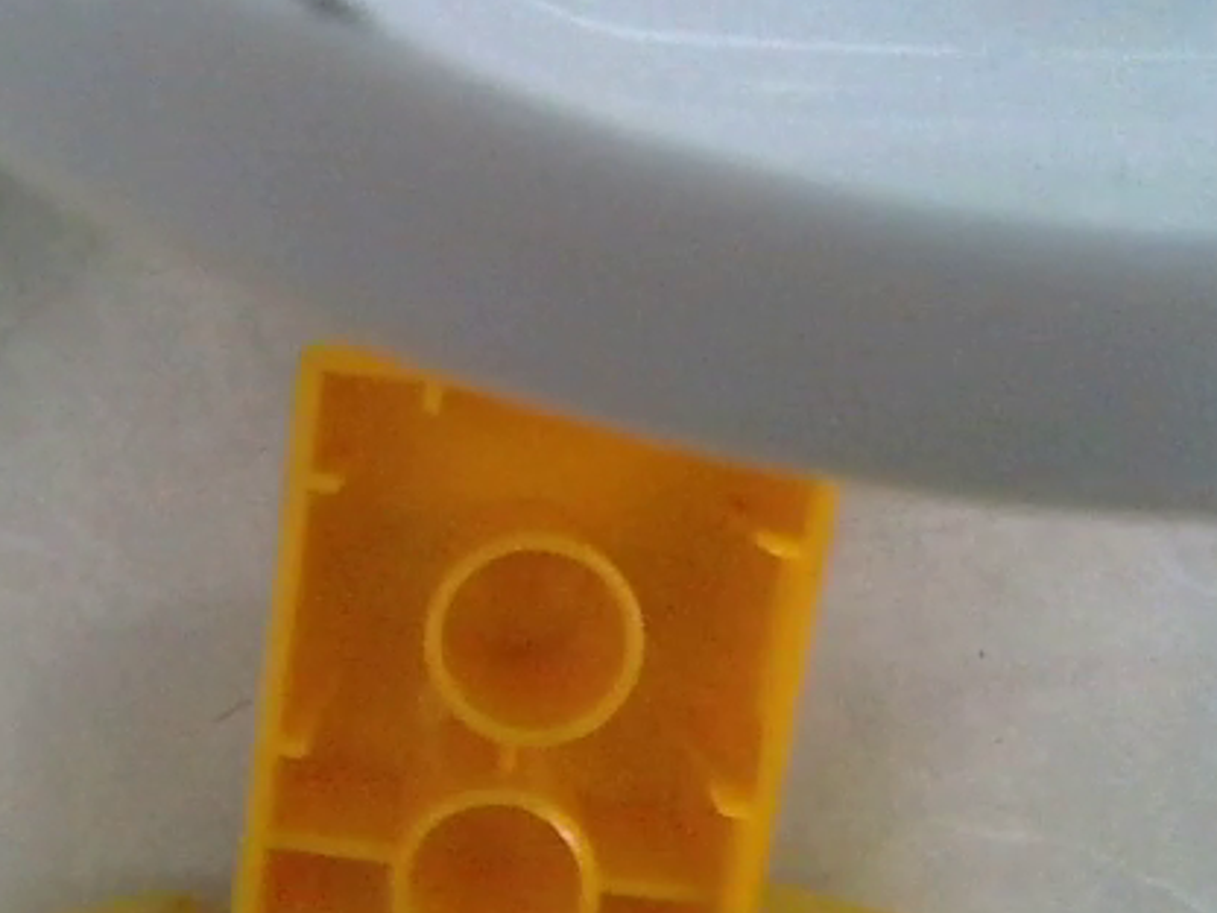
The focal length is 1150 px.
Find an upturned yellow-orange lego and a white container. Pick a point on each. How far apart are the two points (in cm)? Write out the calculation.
Upturned yellow-orange lego: pixel (510, 776), depth ~ 8.4 cm
White container: pixel (700, 159), depth ~ 8.2 cm
Difference across the image ~ 4.7 cm
Depth difference = 8.4 - 8.2 = 0.2 cm
Straight-line distance = sqrt(difference across the image**2 + depth difference**2) = sqrt(4.7**2 + 0.2**2) = 4.7 cm
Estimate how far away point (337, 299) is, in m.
0.084
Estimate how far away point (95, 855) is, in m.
0.093
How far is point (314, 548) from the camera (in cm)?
8.6
